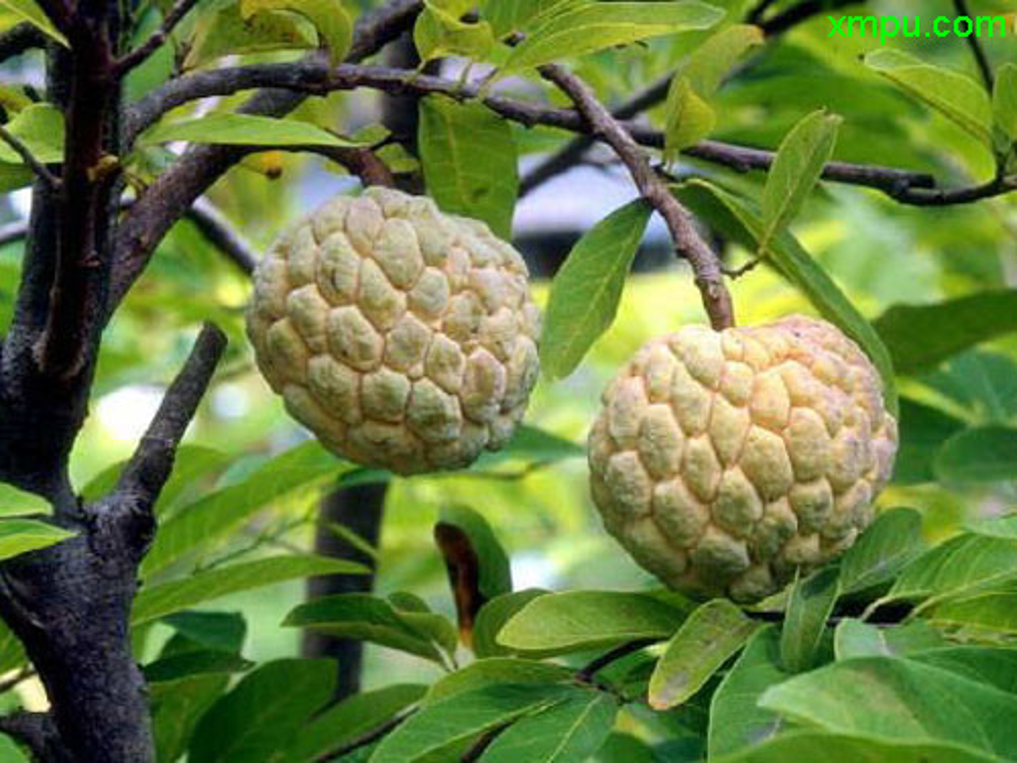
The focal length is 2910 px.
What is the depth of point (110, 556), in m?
0.835
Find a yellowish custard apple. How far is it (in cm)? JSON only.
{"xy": [741, 454], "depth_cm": 77.8}
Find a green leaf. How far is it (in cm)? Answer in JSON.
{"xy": [232, 582], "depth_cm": 91.0}
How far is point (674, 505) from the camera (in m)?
0.778
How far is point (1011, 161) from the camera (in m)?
0.874
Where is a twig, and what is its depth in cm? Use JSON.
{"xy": [653, 196], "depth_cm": 83.0}
